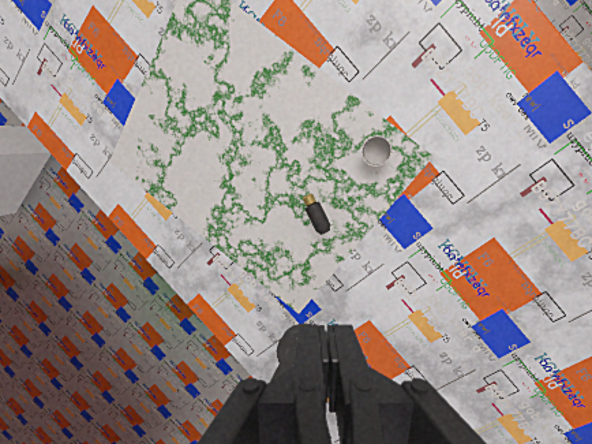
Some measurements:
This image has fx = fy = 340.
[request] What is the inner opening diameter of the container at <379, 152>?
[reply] 31 mm
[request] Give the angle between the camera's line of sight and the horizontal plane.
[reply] 70 deg
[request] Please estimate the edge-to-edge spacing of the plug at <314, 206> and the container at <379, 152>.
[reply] 76 mm
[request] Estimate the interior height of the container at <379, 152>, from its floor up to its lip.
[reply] 23 mm
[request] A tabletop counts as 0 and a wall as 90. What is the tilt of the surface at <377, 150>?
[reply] 0 deg
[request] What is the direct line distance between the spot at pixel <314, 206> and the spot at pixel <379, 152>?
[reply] 102 mm
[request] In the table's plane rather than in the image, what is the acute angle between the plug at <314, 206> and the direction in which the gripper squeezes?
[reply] 62 deg
